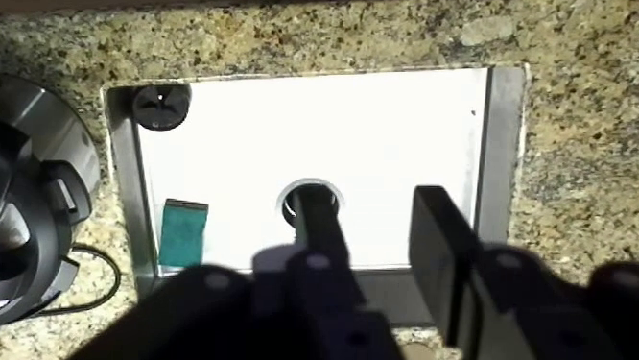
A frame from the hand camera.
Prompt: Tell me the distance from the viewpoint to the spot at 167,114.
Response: 100.9 centimetres

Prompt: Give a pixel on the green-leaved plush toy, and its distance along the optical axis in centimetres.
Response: Can't see any green-leaved plush toy

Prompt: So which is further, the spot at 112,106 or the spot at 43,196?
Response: The spot at 112,106

